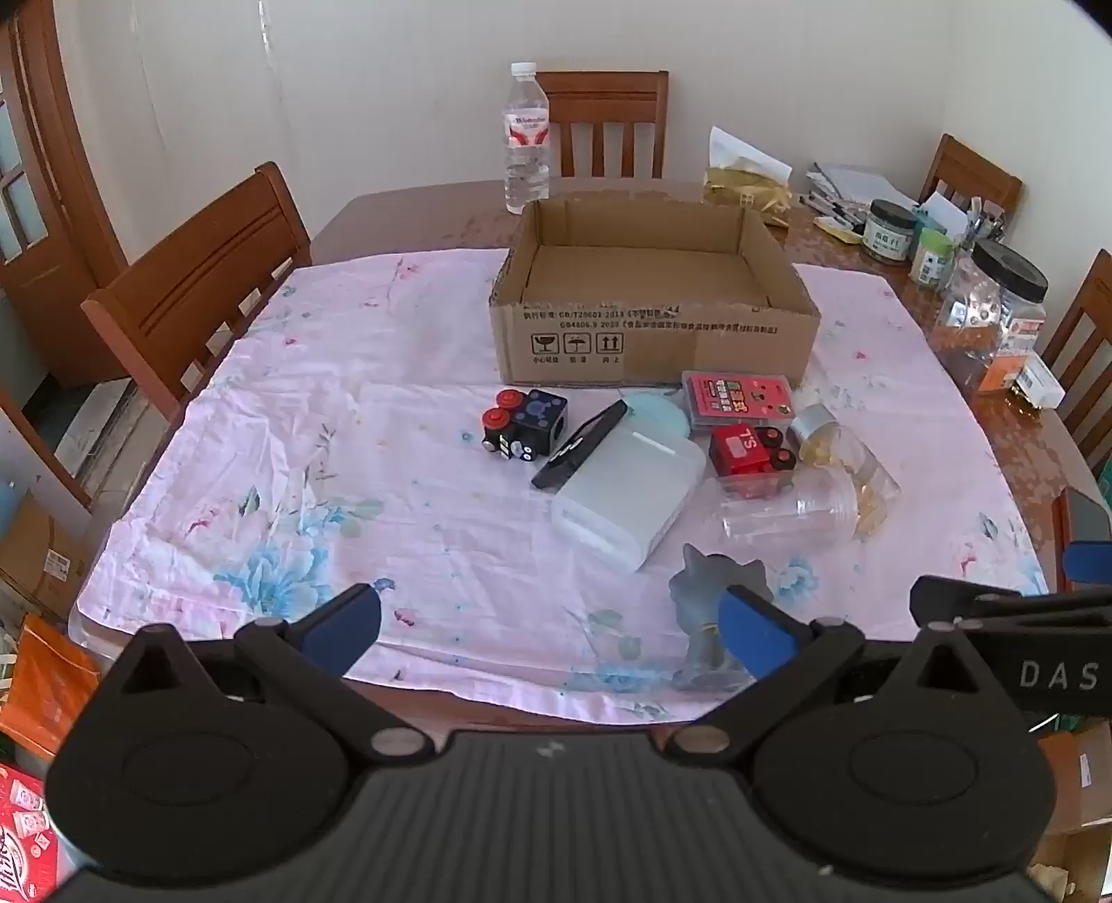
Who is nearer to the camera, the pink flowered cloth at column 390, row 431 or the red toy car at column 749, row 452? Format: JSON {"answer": "red toy car"}
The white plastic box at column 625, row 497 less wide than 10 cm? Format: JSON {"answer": true}
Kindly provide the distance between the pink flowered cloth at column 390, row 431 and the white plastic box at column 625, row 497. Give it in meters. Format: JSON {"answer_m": 0.194}
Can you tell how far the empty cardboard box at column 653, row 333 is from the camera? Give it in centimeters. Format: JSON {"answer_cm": 36.6}
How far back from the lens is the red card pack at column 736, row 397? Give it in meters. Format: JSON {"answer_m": 0.364}
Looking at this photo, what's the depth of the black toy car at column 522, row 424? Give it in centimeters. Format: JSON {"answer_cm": 35.0}
